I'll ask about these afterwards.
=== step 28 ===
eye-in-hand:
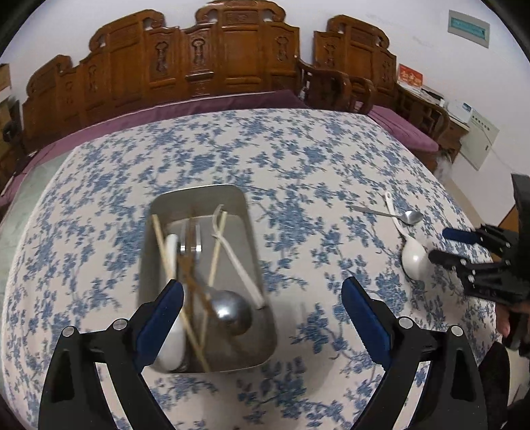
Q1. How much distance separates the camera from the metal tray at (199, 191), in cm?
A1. 25.7 cm

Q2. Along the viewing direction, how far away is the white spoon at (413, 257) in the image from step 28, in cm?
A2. 23.9 cm

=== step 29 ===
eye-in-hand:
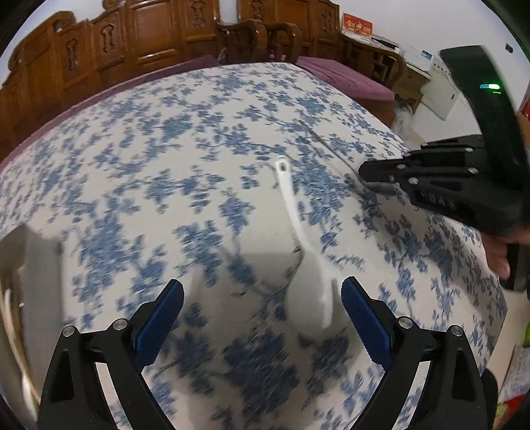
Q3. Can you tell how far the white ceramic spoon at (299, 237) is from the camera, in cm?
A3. 17.7 cm

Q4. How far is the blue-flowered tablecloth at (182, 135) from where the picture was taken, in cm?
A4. 24.9 cm

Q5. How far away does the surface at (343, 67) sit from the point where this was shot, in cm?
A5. 91.3 cm

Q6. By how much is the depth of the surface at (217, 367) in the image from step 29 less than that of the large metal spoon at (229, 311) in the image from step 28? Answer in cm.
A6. 8.6 cm

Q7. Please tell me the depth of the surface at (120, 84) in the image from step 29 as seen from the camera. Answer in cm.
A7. 67.1 cm

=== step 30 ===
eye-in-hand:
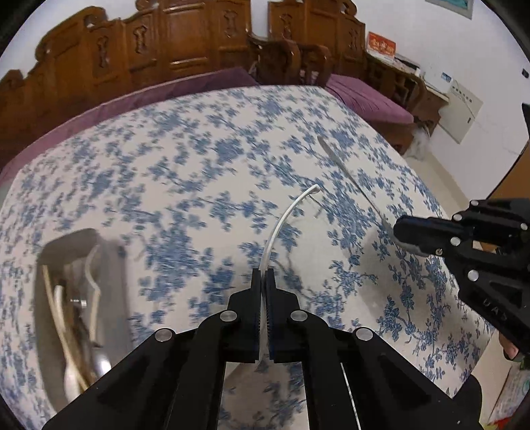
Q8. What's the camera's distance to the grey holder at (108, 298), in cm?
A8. 16.1 cm

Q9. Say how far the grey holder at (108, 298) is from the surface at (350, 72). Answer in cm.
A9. 159.5 cm

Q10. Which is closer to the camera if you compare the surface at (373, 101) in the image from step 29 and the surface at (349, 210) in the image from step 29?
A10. the surface at (349, 210) in the image from step 29

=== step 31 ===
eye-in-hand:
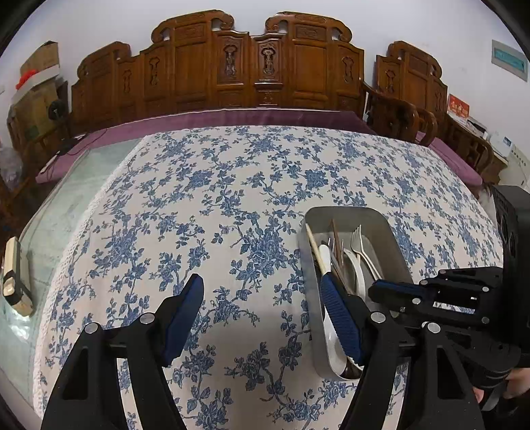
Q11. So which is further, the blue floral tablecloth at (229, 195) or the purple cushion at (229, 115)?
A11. the purple cushion

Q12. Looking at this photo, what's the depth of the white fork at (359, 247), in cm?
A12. 27.0 cm

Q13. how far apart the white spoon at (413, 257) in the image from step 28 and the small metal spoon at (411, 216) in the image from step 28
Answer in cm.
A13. 9.3 cm

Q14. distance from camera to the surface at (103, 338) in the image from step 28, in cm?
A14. 5.3 cm

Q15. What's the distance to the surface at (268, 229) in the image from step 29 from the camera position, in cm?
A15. 18.0 cm

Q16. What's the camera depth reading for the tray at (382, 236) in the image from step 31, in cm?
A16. 26.2 cm

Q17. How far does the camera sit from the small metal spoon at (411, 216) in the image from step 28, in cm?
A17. 29.8 cm

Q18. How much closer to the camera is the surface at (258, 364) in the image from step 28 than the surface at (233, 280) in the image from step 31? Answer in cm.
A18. 7.9 cm

